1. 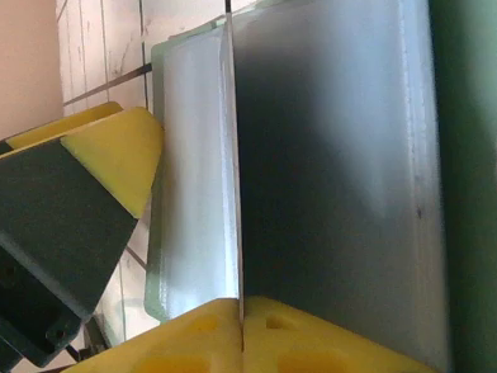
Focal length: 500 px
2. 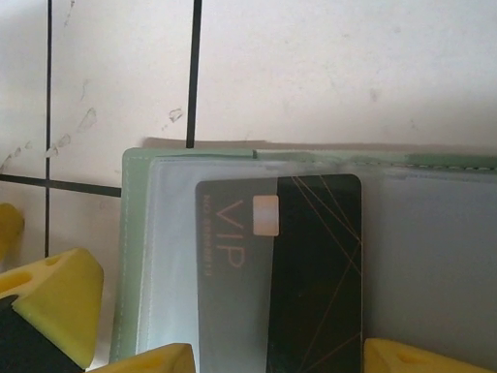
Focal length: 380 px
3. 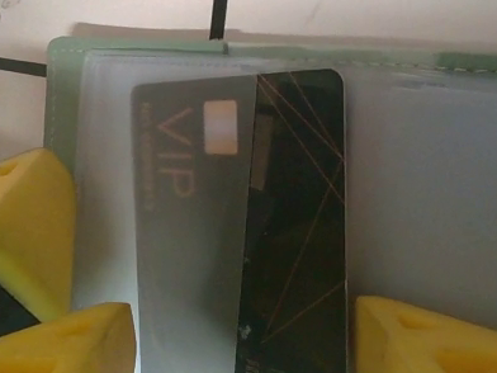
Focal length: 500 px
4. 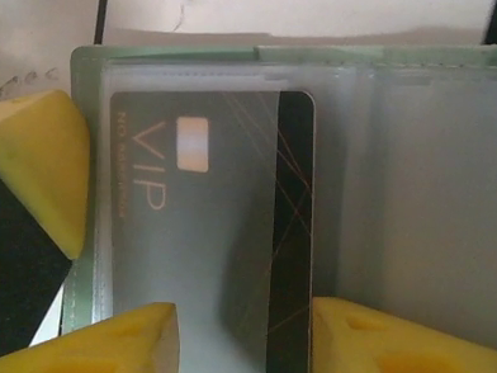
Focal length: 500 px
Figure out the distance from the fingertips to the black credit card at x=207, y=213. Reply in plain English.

From the end effector fingertips to the black credit card at x=207, y=213 it is 2.6 cm.

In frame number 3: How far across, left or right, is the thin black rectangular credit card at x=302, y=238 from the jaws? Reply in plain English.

The lateral move that lines the hand up with the thin black rectangular credit card at x=302, y=238 is 1.2 cm right.

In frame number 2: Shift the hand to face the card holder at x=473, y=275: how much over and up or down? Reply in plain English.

To face the card holder at x=473, y=275 head-on, the hand should translate 4.2 cm right and 2.5 cm up.

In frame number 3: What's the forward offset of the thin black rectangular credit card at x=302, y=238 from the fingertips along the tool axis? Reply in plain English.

Ignoring sideways offset, the thin black rectangular credit card at x=302, y=238 is ahead of the fingertips along the tool axis by 1.1 cm.

